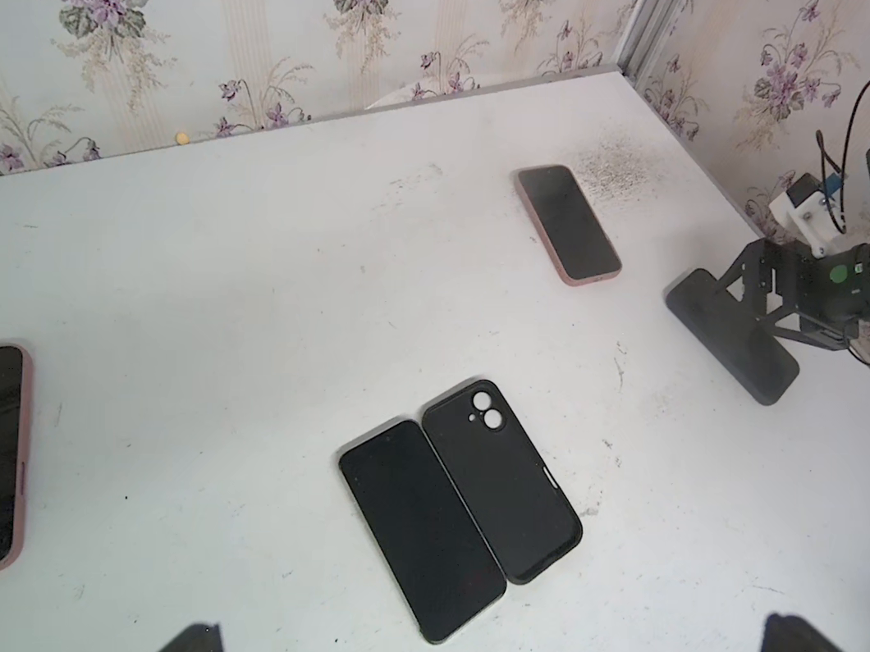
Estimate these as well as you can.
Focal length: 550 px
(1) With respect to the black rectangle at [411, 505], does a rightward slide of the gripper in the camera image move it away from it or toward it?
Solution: away from it
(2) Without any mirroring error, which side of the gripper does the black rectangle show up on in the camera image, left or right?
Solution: left
